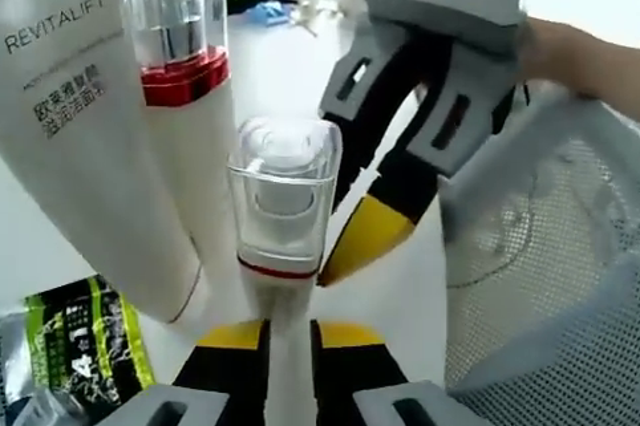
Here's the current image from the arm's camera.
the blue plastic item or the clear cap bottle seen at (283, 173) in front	the clear cap bottle
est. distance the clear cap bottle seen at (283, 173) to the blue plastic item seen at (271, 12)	77.6 cm
